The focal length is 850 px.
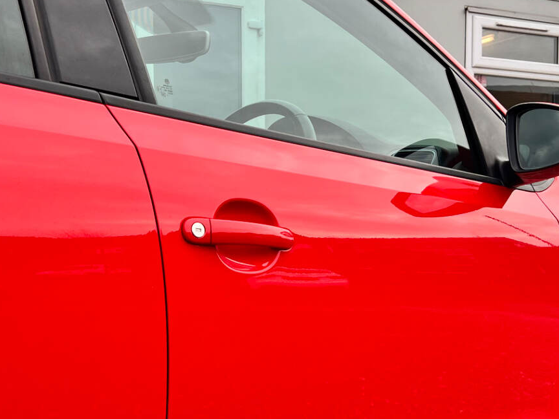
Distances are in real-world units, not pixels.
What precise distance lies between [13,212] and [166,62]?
494mm

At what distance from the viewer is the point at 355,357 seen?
1.42 metres

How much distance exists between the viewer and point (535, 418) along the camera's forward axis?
185 cm

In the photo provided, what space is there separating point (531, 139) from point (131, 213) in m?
1.06

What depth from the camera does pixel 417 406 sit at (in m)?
1.55

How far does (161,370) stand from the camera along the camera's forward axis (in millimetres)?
1135

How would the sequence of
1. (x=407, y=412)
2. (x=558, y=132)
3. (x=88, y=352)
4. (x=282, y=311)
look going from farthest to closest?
(x=558, y=132) → (x=407, y=412) → (x=282, y=311) → (x=88, y=352)

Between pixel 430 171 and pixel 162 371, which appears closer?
pixel 162 371

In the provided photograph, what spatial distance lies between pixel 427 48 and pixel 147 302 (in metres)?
1.08

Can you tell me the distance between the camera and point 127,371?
1.10 metres

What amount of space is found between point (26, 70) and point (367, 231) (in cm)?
61

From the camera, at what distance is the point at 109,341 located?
1.08m

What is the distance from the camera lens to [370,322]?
144 cm

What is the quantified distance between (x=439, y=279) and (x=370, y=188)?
0.75 ft

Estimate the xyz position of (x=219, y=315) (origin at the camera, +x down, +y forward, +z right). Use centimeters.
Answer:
(15, 120, -9)

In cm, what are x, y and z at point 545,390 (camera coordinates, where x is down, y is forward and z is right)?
(40, 186, 59)

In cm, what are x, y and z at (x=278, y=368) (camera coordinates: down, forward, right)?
(25, 129, 0)

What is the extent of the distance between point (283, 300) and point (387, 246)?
272mm

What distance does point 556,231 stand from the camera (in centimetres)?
193

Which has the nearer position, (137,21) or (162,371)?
(162,371)

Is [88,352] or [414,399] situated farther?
[414,399]

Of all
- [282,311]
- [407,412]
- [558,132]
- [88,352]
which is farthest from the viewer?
[558,132]

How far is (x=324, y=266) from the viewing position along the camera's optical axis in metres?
1.36
